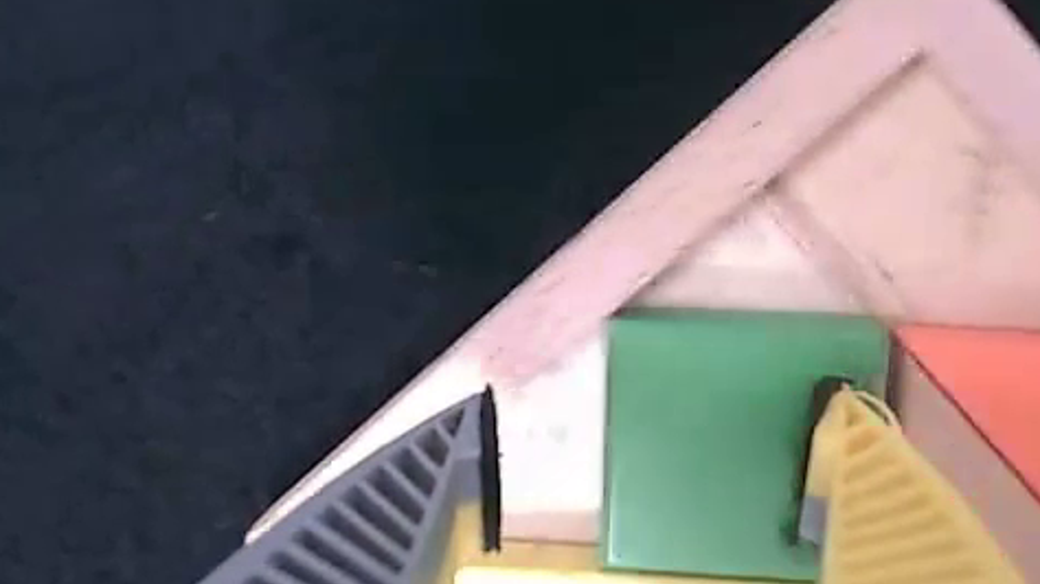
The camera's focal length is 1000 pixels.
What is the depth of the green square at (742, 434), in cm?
13.6
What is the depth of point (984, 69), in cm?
11.4
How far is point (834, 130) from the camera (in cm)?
12.0
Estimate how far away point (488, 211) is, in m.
0.13
